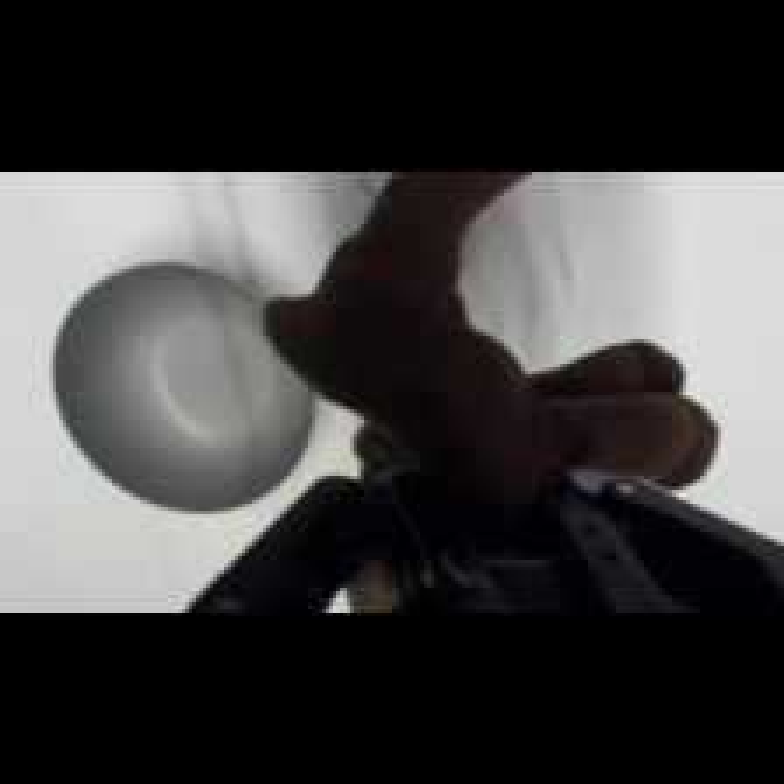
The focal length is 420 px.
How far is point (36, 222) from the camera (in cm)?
30.9
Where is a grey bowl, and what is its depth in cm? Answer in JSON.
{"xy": [176, 390], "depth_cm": 33.9}
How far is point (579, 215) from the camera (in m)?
0.304
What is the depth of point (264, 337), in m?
0.329
